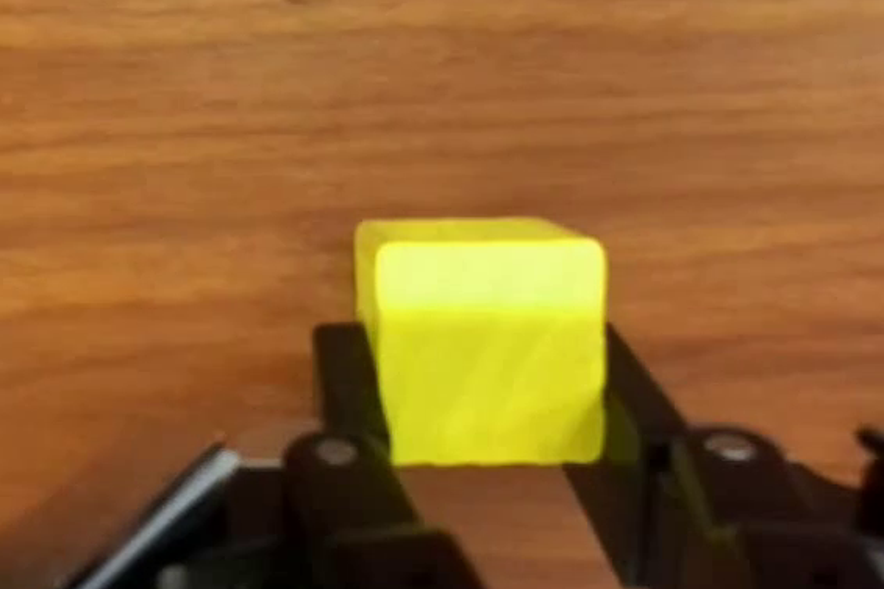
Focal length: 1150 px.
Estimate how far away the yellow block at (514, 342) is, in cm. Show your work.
Physical size ≈ 3.1 cm
Endpoints: (370, 342), (603, 342)
Apparent size = 603 − 370 = 233 px
Depth = focal length × physical size / apparent size = 1150 × 3.1 / 233 = 15.3 cm
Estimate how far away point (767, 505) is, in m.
0.117
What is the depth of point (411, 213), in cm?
19.5
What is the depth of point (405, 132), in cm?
19.3
